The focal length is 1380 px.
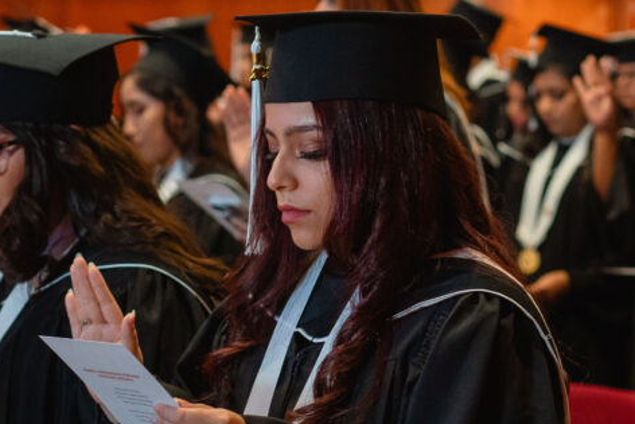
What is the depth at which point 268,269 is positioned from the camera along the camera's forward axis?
226 centimetres

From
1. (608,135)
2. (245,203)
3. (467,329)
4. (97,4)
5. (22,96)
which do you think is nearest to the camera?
(467,329)

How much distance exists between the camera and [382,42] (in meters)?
2.04

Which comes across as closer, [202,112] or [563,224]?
[202,112]

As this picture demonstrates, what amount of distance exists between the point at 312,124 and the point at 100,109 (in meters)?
1.02

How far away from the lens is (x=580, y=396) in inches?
135

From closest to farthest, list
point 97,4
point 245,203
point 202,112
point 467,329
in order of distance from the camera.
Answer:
point 467,329 < point 245,203 < point 202,112 < point 97,4

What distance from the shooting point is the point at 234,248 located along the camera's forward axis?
198 inches

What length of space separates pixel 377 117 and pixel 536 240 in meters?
4.70

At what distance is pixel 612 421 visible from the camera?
337 cm

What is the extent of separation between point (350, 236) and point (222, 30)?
11778 millimetres

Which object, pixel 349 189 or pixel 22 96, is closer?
pixel 349 189

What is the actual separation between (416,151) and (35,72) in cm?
113

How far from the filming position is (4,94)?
9.40 ft

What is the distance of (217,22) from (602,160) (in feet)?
25.3

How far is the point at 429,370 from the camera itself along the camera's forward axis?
1904 millimetres

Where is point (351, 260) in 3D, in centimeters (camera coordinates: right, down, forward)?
(5, 7, 204)

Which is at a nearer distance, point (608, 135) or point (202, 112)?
point (202, 112)

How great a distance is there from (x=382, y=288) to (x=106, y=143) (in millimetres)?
1146

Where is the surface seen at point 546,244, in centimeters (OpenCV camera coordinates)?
(110, 15, 657)

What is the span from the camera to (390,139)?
2.03 meters

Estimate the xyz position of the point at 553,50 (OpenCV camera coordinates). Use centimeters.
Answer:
(118, -81, 686)

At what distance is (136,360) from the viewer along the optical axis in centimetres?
187
